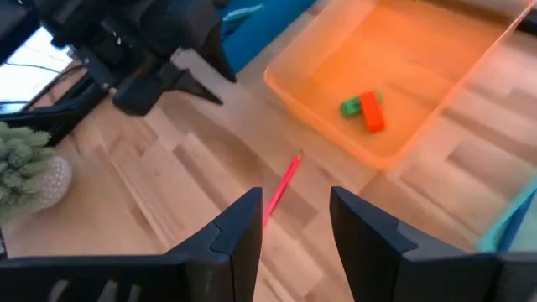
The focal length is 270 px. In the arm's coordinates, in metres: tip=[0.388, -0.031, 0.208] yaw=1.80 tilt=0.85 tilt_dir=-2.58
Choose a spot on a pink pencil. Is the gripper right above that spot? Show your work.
Pink pencil: pixel (282, 189)
Where the gripper would land: (352, 247)
Gap right in the picture ≈ -0.077 m
Gap up in the picture ≈ 0.070 m
Picture right, in the arm's axes = (cos(yaw), sin(yaw)) = (cos(1.80), sin(1.80)) = (-0.227, 0.974)
Picture up, in the arm's axes = (-sin(yaw), cos(yaw)) = (-0.974, -0.227)
Move = gap right * picture right + gap up * picture up = -0.077 * (-0.227, 0.974) + 0.070 * (-0.974, -0.227) = (-0.051, -0.091) m
Goal = tip + move = (0.388, -0.031) + (-0.051, -0.091) = (0.337, -0.122) m
Length of the move = sqrt((-0.051)^2 + (-0.091)^2) = 0.104 m
Lined up (within 0.02 m)? 0.104 >= 0.02, so no
